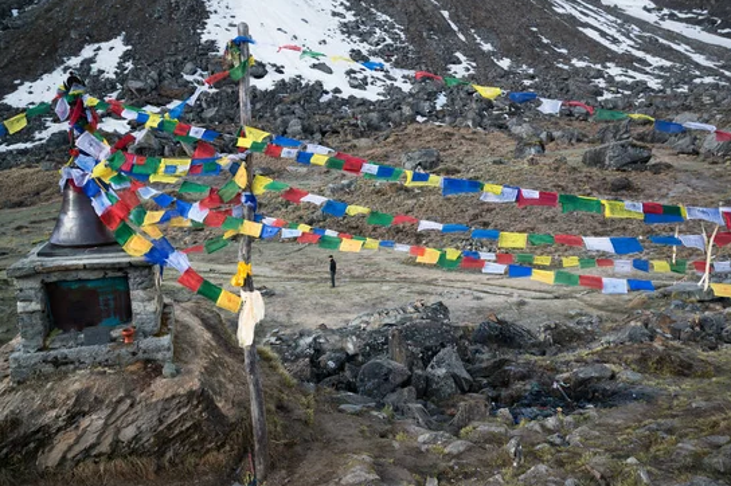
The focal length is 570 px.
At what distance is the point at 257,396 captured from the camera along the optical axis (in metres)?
6.50

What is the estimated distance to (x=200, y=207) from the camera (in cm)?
641

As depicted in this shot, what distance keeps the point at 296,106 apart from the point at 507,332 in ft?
98.3

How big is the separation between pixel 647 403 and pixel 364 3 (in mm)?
58128

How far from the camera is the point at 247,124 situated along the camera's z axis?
6.38 meters

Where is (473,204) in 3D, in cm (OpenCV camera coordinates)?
(463, -164, 2429)

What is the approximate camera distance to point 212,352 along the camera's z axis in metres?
8.20

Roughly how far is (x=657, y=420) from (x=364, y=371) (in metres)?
4.47

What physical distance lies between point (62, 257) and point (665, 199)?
22.1 meters

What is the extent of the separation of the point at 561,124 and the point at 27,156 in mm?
34276

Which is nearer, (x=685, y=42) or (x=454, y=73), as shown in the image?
(x=454, y=73)

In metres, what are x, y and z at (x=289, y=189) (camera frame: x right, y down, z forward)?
(-0.96, -0.67, 7.13)

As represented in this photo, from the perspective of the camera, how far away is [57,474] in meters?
6.48

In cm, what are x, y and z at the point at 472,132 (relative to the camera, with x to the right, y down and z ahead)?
(663, -689, 3524)

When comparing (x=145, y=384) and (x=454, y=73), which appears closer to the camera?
(x=145, y=384)

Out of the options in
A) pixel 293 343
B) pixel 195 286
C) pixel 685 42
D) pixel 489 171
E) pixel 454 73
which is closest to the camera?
pixel 195 286

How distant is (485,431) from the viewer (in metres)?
7.91

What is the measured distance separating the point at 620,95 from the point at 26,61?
4603 centimetres

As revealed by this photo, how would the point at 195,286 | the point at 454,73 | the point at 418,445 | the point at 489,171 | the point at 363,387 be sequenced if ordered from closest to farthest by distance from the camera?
the point at 195,286
the point at 418,445
the point at 363,387
the point at 489,171
the point at 454,73

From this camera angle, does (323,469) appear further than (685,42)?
No

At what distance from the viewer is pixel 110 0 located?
156ft

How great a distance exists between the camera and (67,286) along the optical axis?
7.32 meters

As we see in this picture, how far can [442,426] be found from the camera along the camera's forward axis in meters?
8.38
